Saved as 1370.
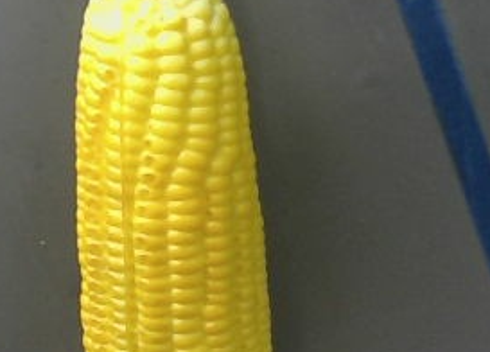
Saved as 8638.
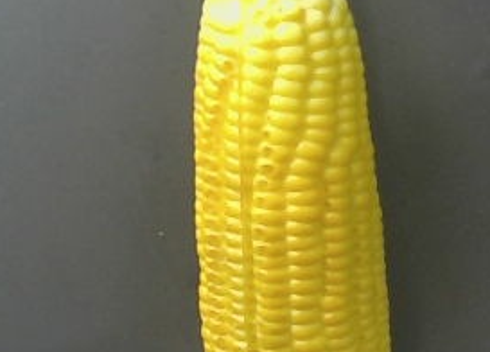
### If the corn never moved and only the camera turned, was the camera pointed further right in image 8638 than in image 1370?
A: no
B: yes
A: no

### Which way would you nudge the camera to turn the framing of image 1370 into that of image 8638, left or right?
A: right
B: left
B: left

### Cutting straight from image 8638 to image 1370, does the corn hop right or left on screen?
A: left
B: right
A: left

